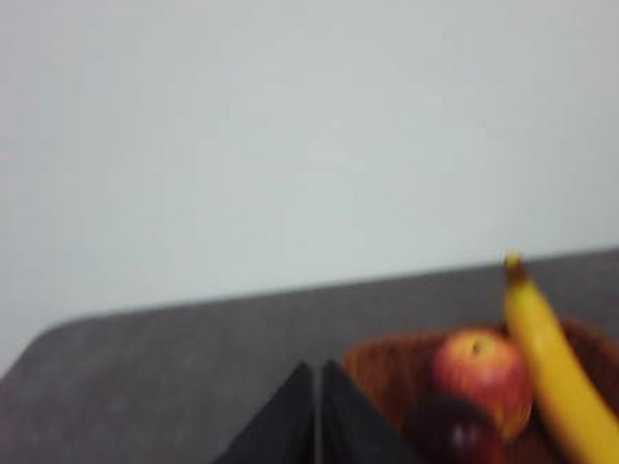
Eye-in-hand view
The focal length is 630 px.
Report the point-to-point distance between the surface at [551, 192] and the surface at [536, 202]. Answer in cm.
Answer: About 2.1 centimeters, straight-line.
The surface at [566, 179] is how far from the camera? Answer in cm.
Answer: Maybe 75.5 centimeters.
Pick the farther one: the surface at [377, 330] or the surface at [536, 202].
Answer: The surface at [536, 202] is the farther one.
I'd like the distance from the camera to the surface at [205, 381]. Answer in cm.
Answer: Its depth is about 59.2 centimeters.
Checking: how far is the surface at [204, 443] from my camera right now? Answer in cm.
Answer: Maybe 50.1 centimeters.
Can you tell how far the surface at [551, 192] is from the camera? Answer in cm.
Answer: The camera is 75.8 centimeters from the surface at [551, 192].
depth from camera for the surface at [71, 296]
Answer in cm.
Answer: Close to 74.4 centimeters.
